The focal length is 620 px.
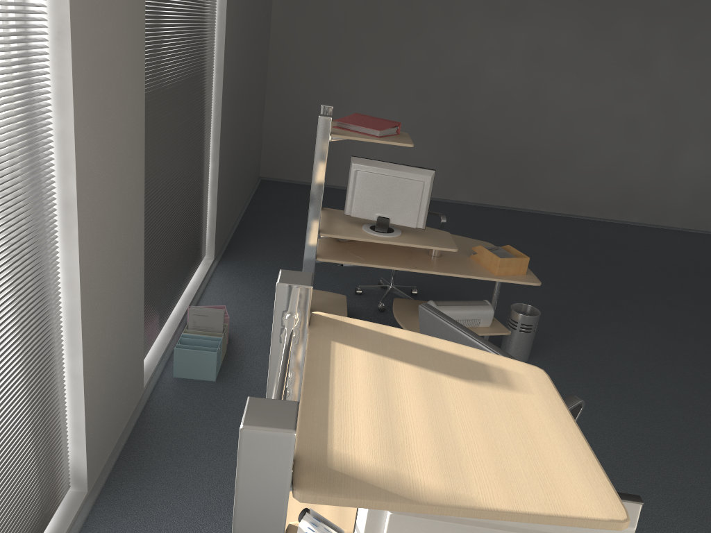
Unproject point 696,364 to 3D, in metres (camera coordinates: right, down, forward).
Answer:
(2.59, 0.75, 4.68)

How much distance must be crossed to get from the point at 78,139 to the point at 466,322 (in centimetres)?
269

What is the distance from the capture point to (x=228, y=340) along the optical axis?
4.10 meters

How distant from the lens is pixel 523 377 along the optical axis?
1.18 meters

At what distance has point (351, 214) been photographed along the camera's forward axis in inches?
151

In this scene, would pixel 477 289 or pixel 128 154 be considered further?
pixel 477 289

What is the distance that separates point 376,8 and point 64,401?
6312mm

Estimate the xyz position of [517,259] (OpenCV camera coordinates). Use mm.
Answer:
(1004, -45, 3815)

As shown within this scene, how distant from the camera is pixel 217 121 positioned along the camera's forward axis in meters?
4.82

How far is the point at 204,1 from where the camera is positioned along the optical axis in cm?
410

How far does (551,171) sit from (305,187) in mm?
3266

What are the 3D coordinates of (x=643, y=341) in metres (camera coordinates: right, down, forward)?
(2.31, 0.60, 4.94)

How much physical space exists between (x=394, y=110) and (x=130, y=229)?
557cm

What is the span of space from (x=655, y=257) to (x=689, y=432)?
3.80 metres

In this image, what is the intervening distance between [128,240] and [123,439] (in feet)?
3.28

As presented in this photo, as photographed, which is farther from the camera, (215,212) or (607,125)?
(607,125)

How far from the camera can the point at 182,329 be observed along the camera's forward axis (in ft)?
13.5

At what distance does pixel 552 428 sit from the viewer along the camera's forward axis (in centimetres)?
103

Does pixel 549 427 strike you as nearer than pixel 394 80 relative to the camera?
Yes

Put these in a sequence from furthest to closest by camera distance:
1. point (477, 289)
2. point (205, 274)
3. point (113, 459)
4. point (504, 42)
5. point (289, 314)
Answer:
1. point (504, 42)
2. point (477, 289)
3. point (205, 274)
4. point (113, 459)
5. point (289, 314)

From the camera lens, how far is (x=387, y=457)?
35.6 inches

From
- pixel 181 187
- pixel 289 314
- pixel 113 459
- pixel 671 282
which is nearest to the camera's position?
pixel 289 314

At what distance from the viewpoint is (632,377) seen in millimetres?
4358
